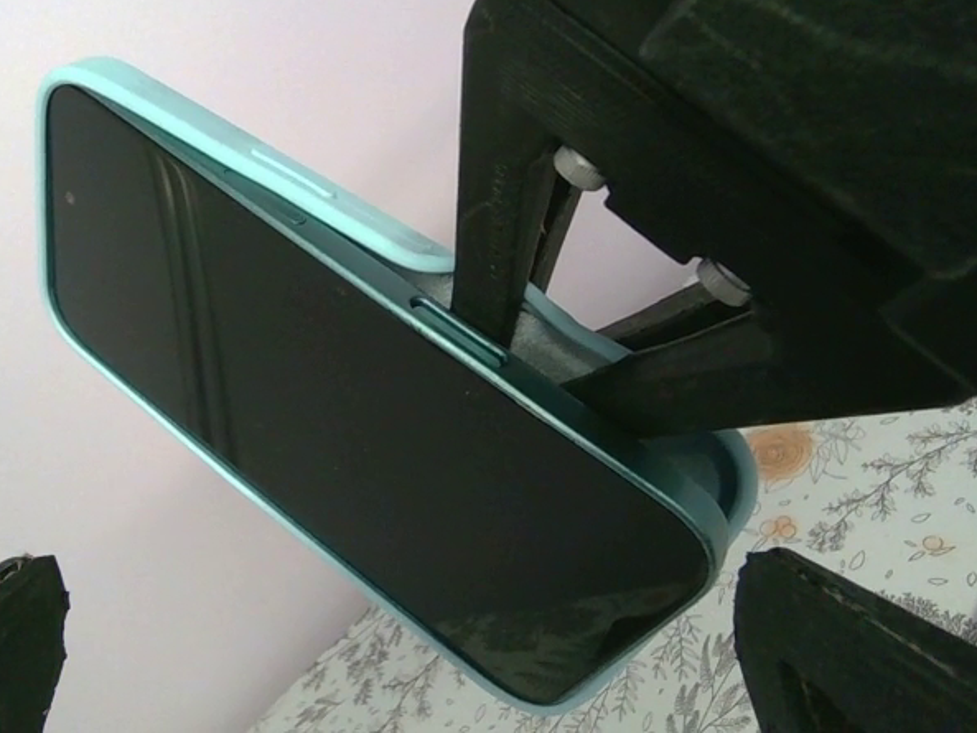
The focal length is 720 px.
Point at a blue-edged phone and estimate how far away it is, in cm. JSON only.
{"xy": [528, 527], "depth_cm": 11.8}
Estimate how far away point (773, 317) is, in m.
0.08
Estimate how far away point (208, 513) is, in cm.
47.0
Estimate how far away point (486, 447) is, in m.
0.12
